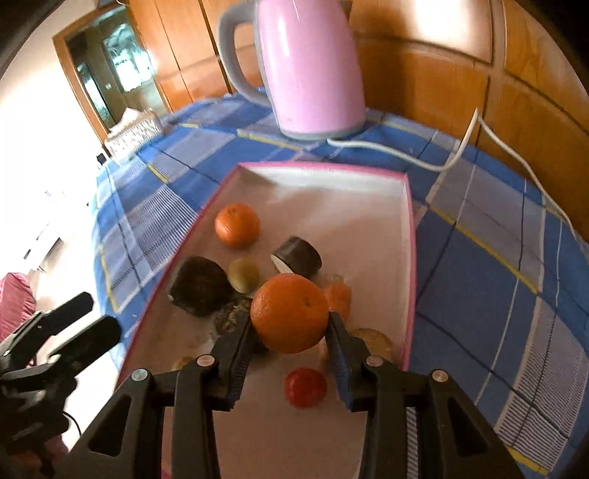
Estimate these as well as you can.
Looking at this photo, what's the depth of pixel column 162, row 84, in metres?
0.879 m
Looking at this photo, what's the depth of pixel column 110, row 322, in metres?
0.095 m
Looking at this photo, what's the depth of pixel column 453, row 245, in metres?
0.173 m
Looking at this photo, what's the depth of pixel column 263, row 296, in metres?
0.107 m
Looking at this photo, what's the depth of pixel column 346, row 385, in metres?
0.070 m
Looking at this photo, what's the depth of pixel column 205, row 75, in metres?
0.618 m
